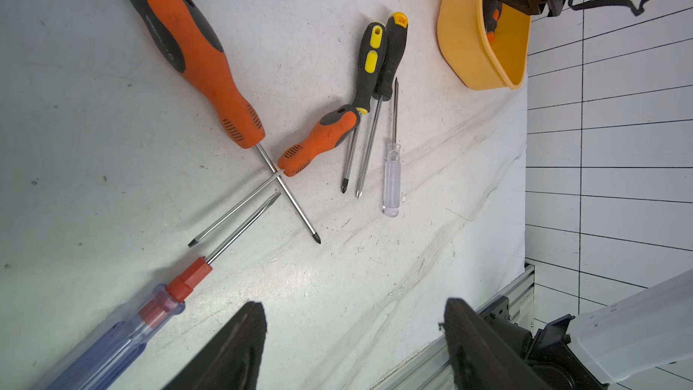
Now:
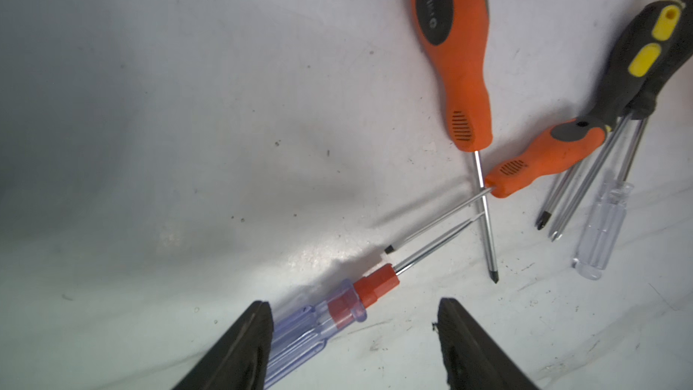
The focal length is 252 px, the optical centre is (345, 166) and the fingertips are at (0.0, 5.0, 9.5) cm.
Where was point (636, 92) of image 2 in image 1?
[375, 83]
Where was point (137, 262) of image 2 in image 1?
out of view
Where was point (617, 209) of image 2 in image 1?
[396, 163]
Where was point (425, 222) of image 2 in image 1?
[229, 212]
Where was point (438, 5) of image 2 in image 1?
[167, 43]
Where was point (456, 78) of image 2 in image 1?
[212, 95]
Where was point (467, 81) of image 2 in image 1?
[220, 96]
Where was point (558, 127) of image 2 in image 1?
[325, 116]
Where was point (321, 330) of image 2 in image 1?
[135, 336]
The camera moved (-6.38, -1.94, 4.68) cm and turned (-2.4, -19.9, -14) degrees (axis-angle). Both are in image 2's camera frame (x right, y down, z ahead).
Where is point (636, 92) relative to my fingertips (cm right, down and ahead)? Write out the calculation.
Match in image 1: (375, 83)
Lens distortion: small
Without the rotation = (375, 83) rotated by (2.4, 19.9, 14) degrees = (497, 83)
Shift in x = 497 - 636 = -139 px
Pixels from centre = 497 - 345 = 152 px
Depth = (focal length · move right - pixels from centre · move ahead) / shift = (252 · (-6.38) - 152 · 4.68) / (-139) = (-1607.76 - 711.36) / (-139) = -2319.12 / (-139) = 16.7 cm
Right of the camera ≈ 19.4 cm
Down from the camera ≈ -4.7 cm
Offset = (right, down, depth) - fingertips = (19.4, -4.7, 16.7) - (0.0, 5.0, 9.5) = (19.4, -9.7, 7.2) cm
Would closing now pinch that exact spot? no
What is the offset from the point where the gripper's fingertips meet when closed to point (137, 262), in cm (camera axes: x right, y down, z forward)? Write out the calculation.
Match in image 1: out of view, so can't triangulate
Estimated depth ≈ 10.4 cm
Right of the camera ≈ -8.6 cm
Down from the camera ≈ 3.7 cm
Offset = (right, down, depth) - fingertips = (-8.6, 3.7, 10.4) - (0.0, 5.0, 9.5) = (-8.6, -1.3, 0.9) cm
Would closing now pinch that exact spot? no
